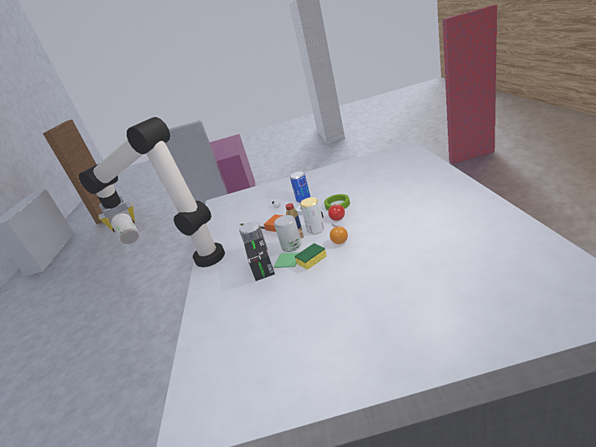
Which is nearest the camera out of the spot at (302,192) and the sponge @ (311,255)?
The sponge @ (311,255), it seems.
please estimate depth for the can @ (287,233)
Around 1.25 m.
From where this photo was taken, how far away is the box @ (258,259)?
Roughly 1.16 m from the viewpoint.
